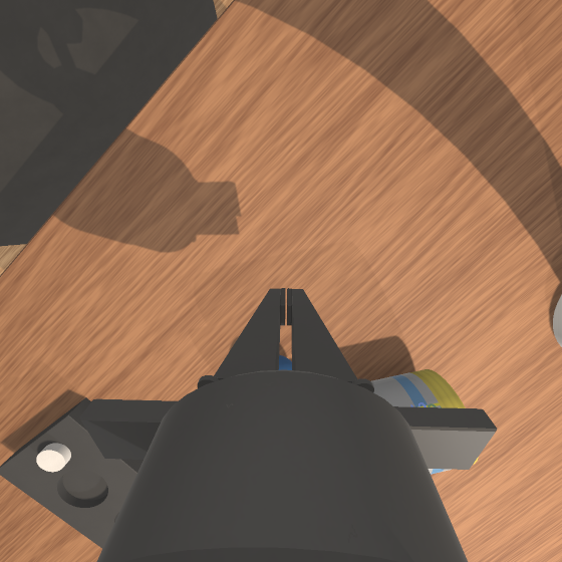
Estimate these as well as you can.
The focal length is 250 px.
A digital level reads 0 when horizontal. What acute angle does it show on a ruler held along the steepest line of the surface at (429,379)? 89°
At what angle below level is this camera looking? 77°
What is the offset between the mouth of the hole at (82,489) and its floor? 6 mm
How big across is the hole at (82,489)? 40 mm
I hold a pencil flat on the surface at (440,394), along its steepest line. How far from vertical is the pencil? 24°
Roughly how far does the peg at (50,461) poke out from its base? 6 mm
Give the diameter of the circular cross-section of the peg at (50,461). 21 mm
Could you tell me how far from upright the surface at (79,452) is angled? 90°
